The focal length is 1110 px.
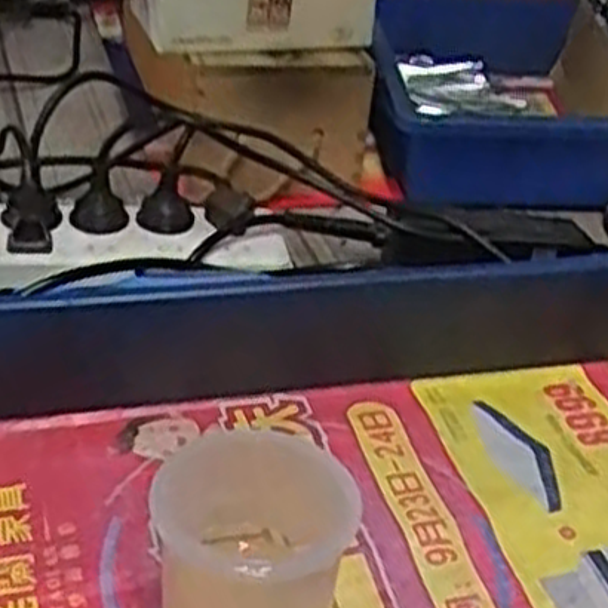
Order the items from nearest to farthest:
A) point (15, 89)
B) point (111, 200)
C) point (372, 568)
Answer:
point (372, 568), point (111, 200), point (15, 89)

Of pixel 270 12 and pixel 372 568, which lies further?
pixel 270 12

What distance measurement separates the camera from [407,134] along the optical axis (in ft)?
2.425

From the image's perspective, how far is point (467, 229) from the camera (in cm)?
67.5

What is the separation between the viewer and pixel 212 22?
0.706 m

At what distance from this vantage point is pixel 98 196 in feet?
2.222

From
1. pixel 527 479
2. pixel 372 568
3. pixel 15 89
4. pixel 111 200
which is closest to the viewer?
pixel 372 568

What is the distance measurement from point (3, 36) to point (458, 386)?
1.636 ft

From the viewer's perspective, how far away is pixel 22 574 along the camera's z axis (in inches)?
18.86

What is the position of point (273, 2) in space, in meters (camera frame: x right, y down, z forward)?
(-0.019, -0.187, 0.707)

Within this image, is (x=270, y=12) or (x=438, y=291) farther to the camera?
(x=270, y=12)

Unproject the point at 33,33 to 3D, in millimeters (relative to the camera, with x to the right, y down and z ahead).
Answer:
(-221, -220, 924)

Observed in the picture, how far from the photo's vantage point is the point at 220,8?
27.51 inches

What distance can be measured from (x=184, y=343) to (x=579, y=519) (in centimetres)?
21.5

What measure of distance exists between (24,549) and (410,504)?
0.183 m

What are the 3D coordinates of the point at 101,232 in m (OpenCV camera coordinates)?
(-0.123, -0.043, 0.679)

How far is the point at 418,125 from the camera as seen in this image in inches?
28.78

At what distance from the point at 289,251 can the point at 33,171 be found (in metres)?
0.161

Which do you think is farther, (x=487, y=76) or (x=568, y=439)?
(x=487, y=76)

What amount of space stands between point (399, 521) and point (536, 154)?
33.5 cm

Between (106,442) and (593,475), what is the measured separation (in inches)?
9.78

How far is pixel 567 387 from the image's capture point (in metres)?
0.619

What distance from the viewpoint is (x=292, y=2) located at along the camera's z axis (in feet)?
2.335
